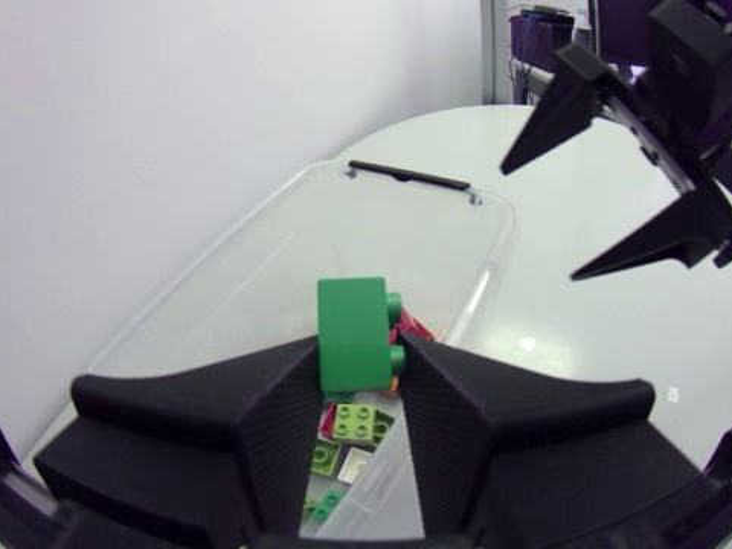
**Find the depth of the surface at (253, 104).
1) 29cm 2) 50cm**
2

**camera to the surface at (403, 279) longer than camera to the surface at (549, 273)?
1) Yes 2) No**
2

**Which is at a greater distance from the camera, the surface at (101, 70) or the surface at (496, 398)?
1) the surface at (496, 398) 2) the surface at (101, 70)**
2

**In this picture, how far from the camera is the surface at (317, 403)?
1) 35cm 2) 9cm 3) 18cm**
2

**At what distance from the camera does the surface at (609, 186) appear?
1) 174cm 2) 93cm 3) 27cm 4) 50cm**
4

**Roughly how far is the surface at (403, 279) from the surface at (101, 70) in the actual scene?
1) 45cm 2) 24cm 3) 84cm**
1

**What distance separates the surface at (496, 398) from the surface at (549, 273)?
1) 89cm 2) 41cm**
2

